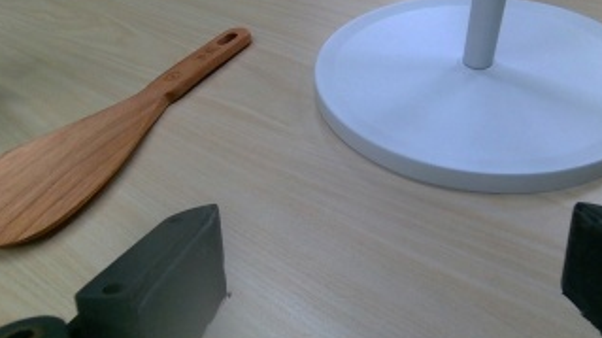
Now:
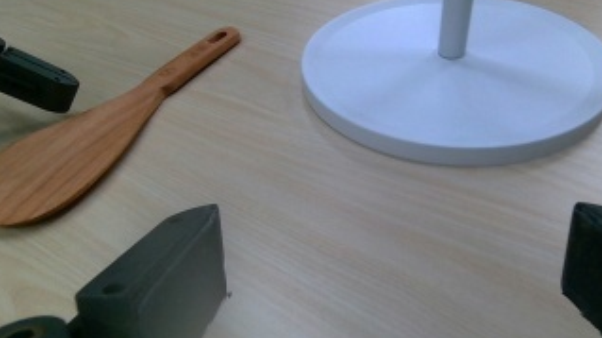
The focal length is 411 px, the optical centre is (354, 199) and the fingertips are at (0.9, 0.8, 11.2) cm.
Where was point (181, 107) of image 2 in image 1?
[185, 115]
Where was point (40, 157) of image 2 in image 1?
[34, 169]
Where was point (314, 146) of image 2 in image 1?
[325, 164]
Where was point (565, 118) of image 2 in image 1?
out of view
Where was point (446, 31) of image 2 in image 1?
[473, 37]
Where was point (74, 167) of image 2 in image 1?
[69, 181]
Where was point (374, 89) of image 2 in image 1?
[392, 102]
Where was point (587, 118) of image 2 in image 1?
out of view
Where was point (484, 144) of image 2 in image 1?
[513, 169]
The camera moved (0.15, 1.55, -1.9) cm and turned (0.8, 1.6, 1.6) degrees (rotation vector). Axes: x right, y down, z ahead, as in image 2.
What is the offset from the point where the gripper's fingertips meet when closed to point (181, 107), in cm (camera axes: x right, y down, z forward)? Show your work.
Same point in image 1: (185, 115)
Lens distortion: small
Without the rotation = (185, 115) rotated by (-0.8, -1.6, -1.6) degrees = (170, 125)
Disparity in y = 125 − 107 = 18 px
Pixels from centre = 125 − 199 = -74 px
Depth = (focal length × move down − pixels from centre × move ahead) ÷ disparity = (411 × 1.55 − (-74) × (-1.9)) ÷ 18 = (637.05 − 140.6) ÷ 18 = 496.45 ÷ 18 = 27.6 cm
Right of the camera = (x − centre x) × depth ÷ focal length = (181 − 354) × 27.6 ÷ 411 = -11.6 cm
Down from the camera = (y − centre y) × depth ÷ focal length = (107 − 199) × 27.6 ÷ 411 = -6.2 cm
Offset = (right, down, depth) − fingertips = (-11.6, -6.2, 27.6) − (0.9, 0.8, 11.2) = (-12.5, -7.0, 16.4) cm
Between the fingers? no
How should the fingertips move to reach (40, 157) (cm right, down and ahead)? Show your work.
Same point in image 1: (34, 169)
Lens distortion: small
Without the rotation = (34, 169) rotated by (-0.8, -1.6, -1.6) degrees = (15, 183)
Disparity in y = 183 − 157 = 26 px
Pixels from centre = 183 − 199 = -16 px
Depth = (focal length × move down − pixels from centre × move ahead) ÷ disparity = (411 × 1.55 − (-16) × (-1.9)) ÷ 26 = (637.05 − 30.4) ÷ 26 = 606.65 ÷ 26 = 23.3 cm
Right of the camera ≈ -18.0 cm
Down from the camera ≈ -2.4 cm
Offset = (right, down, depth) − fingertips = (-18.0, -2.4, 23.3) − (0.9, 0.8, 11.2) = (-18.9, -3.2, 12.1) cm
Between the fingers? no
